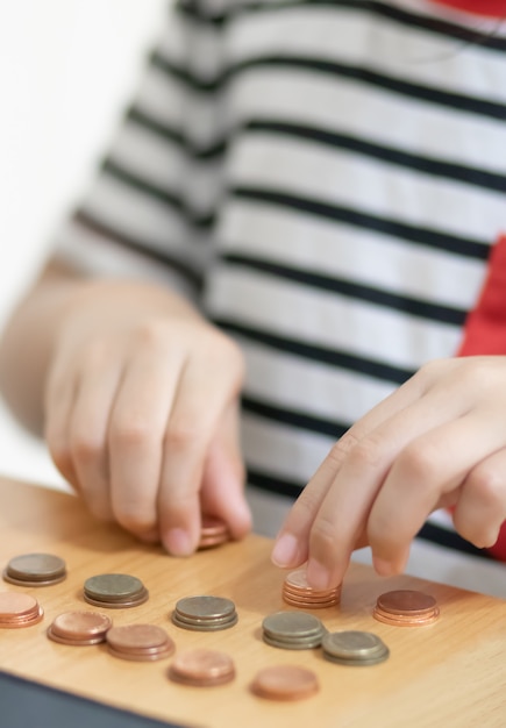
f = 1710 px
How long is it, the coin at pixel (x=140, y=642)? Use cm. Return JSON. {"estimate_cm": 2.0}
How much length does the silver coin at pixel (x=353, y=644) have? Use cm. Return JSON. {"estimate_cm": 1.8}
